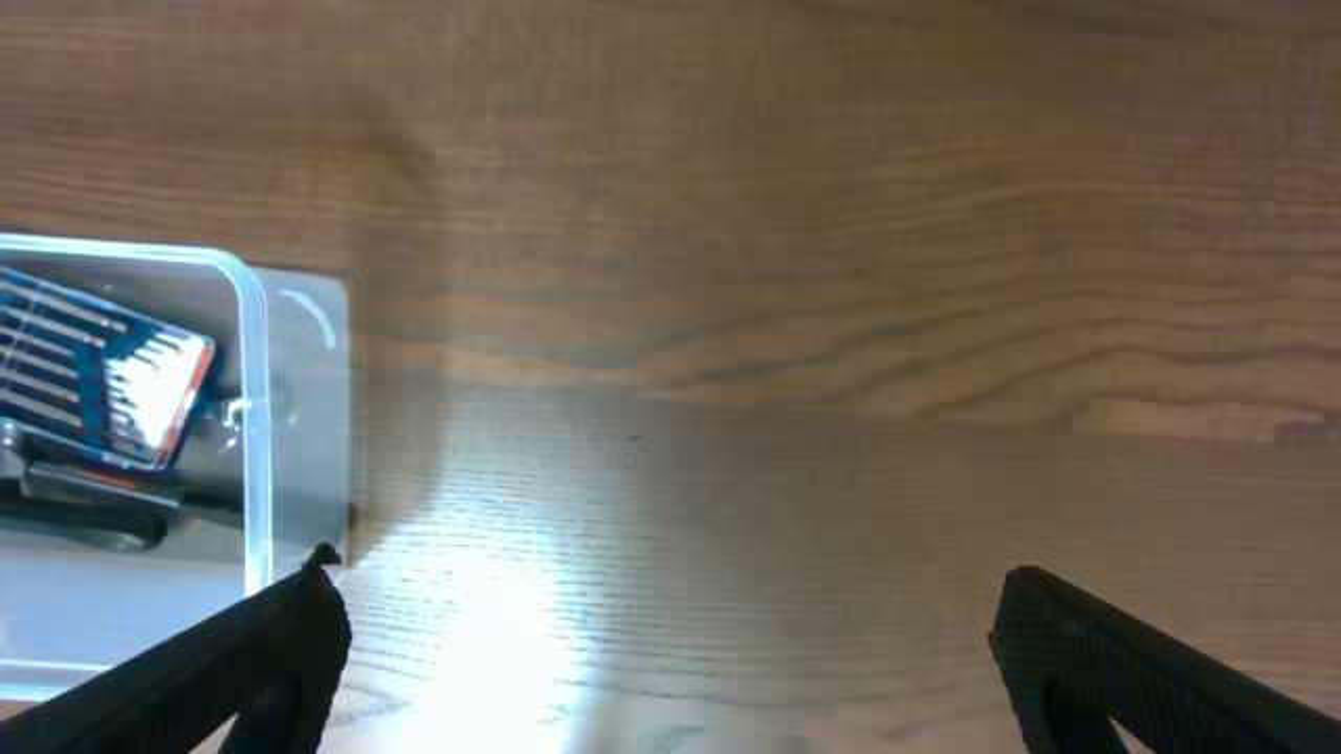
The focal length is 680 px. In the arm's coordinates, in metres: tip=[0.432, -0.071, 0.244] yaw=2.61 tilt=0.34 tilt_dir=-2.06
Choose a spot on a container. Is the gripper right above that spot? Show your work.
Container: at (95, 604)
Spot straight below the gripper: (673, 398)
Offset right in the image ≈ -0.321 m
Offset up in the image ≈ -0.120 m
Image right, in the arm's axes = (cos(yaw), sin(yaw)) = (cos(2.61), sin(2.61)) = (-0.862, 0.507)
Image up, in the arm's axes = (-sin(yaw), cos(yaw)) = (-0.507, -0.862)
Move = offset right × image right + offset up × image up = -0.321 × (-0.862, 0.507) + (-0.120) × (-0.507, -0.862) = (0.338, -0.059) m
New position = tip + move = (0.432, -0.071) + (0.338, -0.059) = (0.770, -0.130) m
Length of the move = √(0.338² + (-0.059)²) = 0.343 m
Lined up (within 0.02 m)? 0.343 ≥ 0.02, so no
